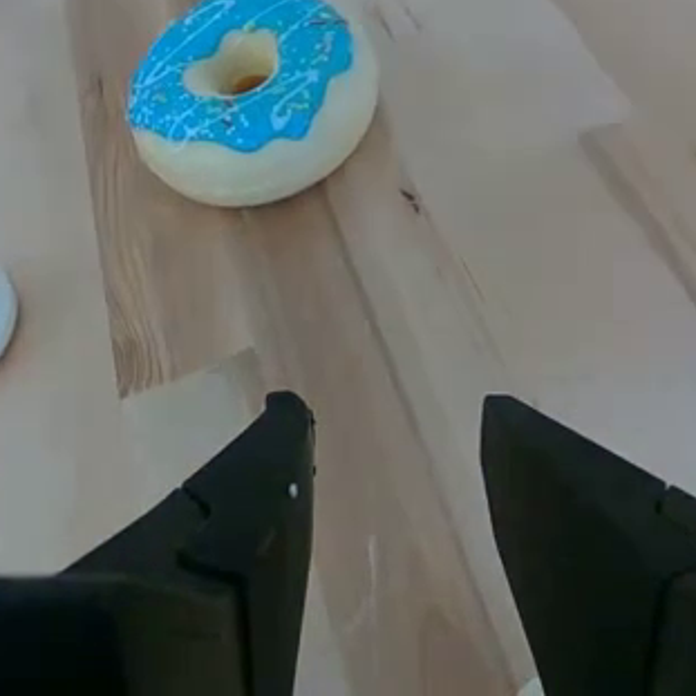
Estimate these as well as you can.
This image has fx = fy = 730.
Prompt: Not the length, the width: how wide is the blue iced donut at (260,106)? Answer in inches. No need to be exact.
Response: 3

